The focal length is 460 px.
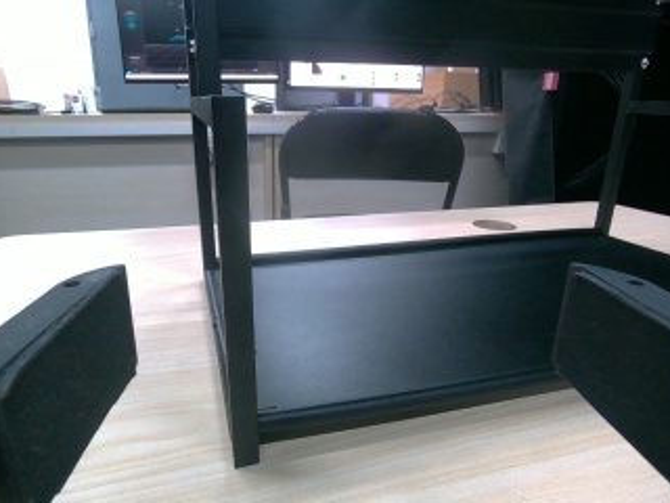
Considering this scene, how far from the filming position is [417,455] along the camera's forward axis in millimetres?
186

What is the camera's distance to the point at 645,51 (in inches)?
14.70

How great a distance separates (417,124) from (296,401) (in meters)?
0.962

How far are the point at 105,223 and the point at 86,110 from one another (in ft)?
1.352

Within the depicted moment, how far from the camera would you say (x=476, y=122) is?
6.150 ft

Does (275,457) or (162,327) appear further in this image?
(162,327)

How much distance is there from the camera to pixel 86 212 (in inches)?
54.93

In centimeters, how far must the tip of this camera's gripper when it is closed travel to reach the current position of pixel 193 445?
11.8

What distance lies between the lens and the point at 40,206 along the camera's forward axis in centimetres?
134.1

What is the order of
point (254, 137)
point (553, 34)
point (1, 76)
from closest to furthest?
point (553, 34) → point (254, 137) → point (1, 76)

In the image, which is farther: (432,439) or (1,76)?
(1,76)

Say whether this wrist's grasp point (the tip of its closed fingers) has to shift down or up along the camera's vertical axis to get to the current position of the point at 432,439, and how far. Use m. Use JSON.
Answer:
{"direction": "down", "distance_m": 0.072}

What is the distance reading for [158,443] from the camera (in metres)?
0.186

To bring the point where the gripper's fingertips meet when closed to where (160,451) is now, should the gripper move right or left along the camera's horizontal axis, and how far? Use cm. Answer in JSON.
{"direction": "left", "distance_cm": 7.2}

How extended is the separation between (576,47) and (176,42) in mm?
1668

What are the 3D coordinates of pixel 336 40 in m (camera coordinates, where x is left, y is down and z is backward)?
(0.000, -0.137, -0.297)

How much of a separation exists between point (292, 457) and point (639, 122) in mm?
1577

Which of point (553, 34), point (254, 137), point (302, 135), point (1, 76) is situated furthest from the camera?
point (1, 76)

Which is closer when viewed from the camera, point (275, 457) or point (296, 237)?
point (275, 457)

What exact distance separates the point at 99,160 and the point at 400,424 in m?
1.446

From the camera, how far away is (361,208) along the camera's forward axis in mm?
1710

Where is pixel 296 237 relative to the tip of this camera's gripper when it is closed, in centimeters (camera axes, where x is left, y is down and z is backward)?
(4.0, -2.1, -34.1)

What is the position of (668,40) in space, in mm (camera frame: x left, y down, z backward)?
(-892, -566, -1294)

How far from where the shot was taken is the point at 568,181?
1.549 metres

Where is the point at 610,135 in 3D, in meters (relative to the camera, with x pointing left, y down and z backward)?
(-0.843, -0.358, -1.467)

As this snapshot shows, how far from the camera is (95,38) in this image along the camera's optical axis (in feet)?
9.403

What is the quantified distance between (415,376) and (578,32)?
292 millimetres
